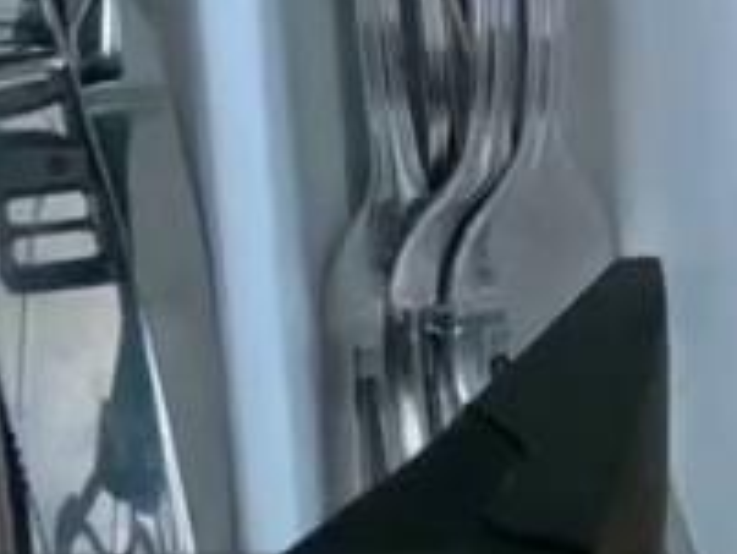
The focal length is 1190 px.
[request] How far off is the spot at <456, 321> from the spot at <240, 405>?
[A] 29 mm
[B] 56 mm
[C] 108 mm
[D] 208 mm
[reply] A
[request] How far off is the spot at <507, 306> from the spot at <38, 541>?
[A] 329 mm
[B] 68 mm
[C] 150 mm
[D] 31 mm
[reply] B
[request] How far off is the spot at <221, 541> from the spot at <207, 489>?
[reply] 8 mm
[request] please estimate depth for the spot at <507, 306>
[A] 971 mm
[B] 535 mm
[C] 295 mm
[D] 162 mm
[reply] D
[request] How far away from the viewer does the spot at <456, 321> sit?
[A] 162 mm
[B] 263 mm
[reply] A
